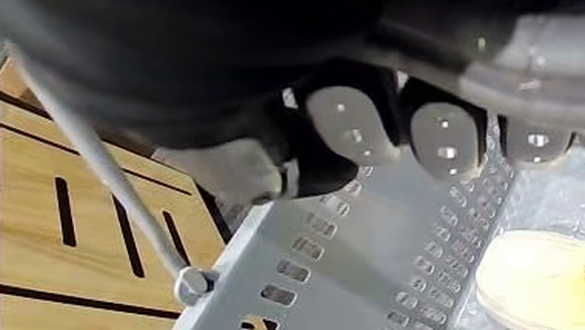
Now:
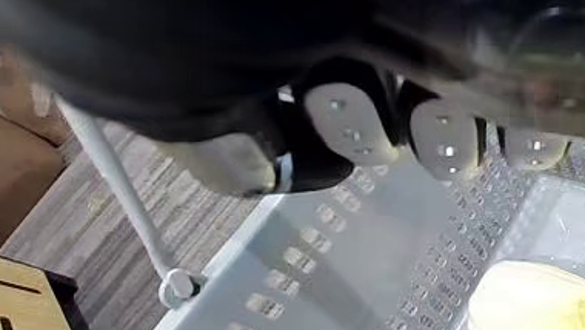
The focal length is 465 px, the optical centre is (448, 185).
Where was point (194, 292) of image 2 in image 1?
moved
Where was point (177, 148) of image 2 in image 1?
on the gripper
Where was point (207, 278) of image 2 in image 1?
moved
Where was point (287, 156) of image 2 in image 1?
on the gripper
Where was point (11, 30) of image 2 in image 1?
on the gripper
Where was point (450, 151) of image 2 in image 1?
on the gripper
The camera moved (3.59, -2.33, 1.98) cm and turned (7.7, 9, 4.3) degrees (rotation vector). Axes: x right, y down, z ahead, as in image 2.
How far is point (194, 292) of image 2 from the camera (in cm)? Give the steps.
Same point in image 1: it moved, so can't triangulate
Estimated depth ≈ 17.9 cm
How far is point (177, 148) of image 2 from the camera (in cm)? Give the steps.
Same point in image 1: it moves with the camera, so can't triangulate
Estimated depth ≈ 8.2 cm
